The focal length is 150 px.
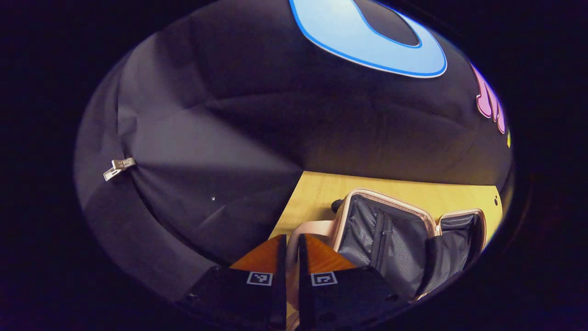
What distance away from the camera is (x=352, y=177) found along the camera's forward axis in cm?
38.0

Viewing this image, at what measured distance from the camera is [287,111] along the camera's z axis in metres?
0.243

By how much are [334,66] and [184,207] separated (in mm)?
458

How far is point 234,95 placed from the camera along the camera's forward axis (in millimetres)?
230

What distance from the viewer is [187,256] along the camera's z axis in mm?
259

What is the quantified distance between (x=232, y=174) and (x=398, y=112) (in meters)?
0.384

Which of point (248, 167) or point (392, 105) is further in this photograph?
point (248, 167)

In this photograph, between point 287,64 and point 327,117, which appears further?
point 327,117

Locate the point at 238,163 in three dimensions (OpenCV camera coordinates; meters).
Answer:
(-0.127, -0.011, 0.325)

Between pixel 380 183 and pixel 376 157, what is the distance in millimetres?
107

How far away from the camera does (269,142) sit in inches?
12.22

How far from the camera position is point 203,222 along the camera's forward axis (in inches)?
12.89

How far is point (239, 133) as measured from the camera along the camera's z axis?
0.949ft

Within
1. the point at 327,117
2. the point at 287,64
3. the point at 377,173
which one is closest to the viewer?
the point at 287,64

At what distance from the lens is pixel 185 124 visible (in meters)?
0.245

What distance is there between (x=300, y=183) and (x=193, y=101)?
351 mm

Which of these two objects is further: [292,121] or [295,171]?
[295,171]

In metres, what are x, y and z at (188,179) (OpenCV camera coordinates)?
(-0.244, 0.029, 0.279)

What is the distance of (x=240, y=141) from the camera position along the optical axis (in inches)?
11.83

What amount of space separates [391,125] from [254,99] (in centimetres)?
25.8

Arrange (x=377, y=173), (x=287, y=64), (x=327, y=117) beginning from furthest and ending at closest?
(x=377, y=173) > (x=327, y=117) > (x=287, y=64)

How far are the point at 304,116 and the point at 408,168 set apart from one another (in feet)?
0.957

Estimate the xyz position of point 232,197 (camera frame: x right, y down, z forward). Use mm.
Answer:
(-165, 90, 368)
